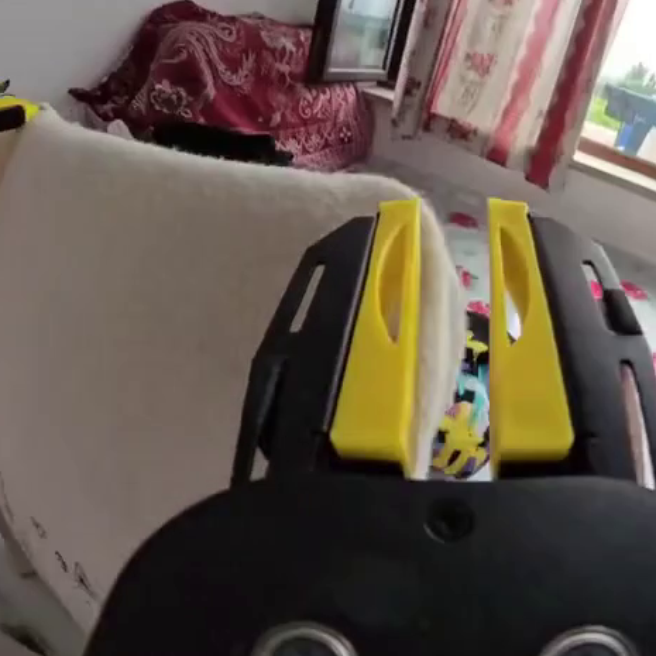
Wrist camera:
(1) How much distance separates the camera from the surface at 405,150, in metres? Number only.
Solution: 1.96
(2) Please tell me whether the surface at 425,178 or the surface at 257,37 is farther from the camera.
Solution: surface at 425,178
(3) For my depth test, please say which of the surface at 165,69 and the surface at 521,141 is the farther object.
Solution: surface at 521,141
